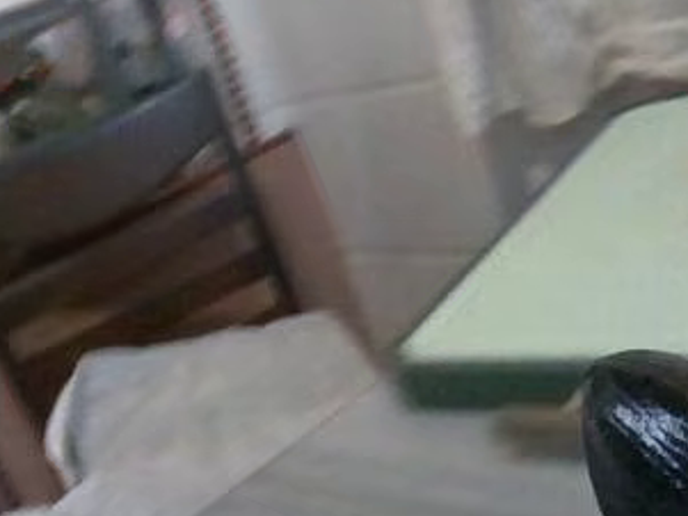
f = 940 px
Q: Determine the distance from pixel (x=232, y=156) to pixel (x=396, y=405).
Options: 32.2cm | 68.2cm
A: 68.2cm
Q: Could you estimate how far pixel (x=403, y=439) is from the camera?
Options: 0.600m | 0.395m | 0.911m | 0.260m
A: 0.395m
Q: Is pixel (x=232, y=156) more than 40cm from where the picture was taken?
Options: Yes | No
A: Yes
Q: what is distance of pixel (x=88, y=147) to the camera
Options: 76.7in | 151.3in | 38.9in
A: 38.9in
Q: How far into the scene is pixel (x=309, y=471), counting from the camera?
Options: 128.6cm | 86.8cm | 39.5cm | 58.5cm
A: 39.5cm
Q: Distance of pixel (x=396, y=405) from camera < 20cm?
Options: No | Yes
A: No
